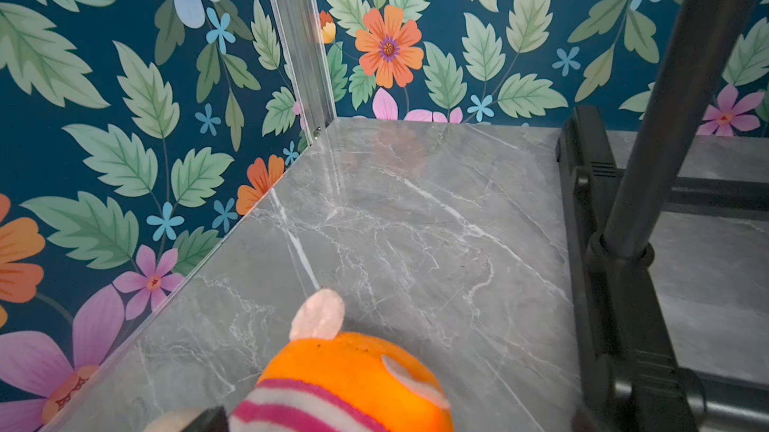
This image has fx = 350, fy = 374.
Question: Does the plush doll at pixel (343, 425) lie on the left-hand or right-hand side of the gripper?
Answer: left

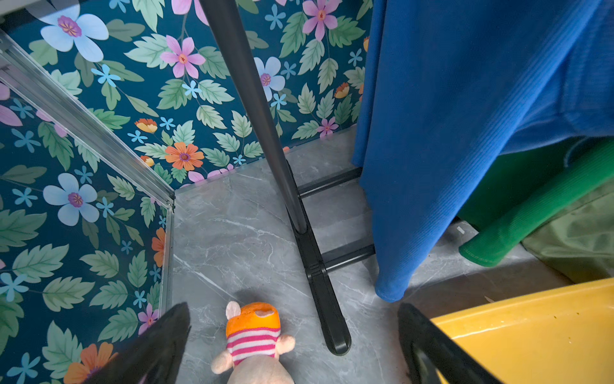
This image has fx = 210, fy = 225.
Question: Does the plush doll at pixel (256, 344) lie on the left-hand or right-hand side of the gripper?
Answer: left

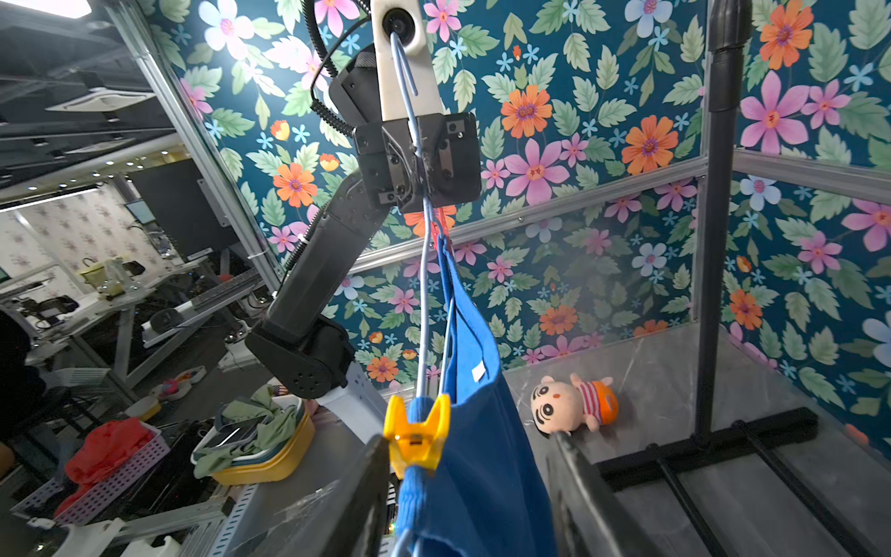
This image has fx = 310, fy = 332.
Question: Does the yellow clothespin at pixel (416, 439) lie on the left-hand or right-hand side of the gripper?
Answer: left

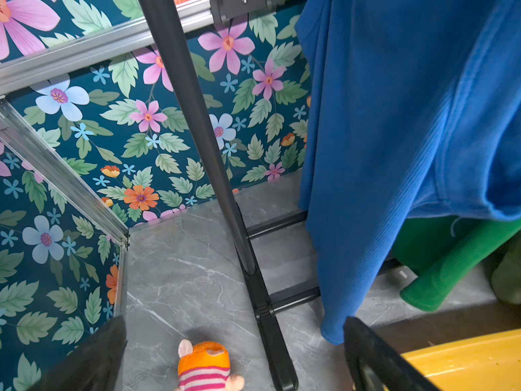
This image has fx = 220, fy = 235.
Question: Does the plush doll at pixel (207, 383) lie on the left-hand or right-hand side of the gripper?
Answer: left

